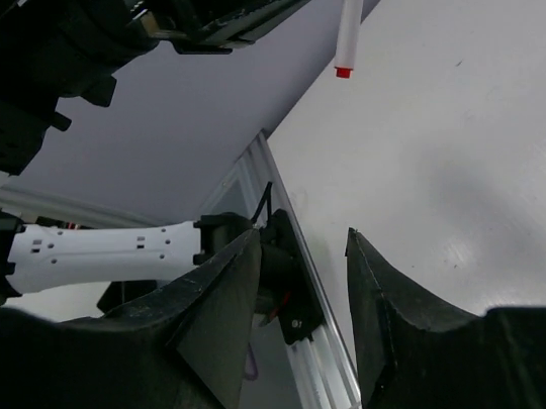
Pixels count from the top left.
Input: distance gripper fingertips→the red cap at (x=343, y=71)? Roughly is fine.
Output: 3 inches
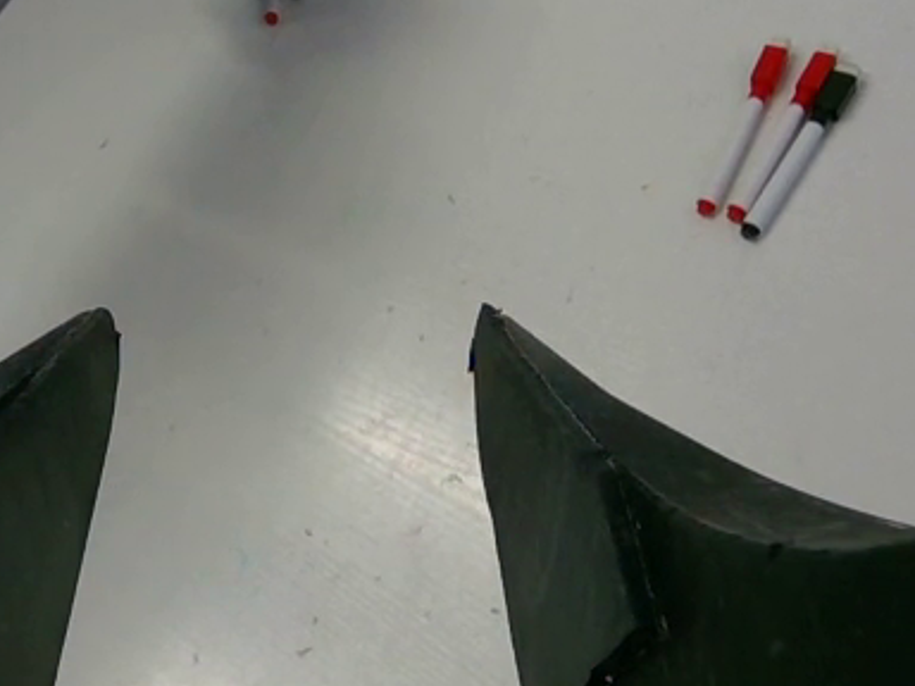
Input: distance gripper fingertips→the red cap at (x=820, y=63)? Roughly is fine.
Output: 17 inches
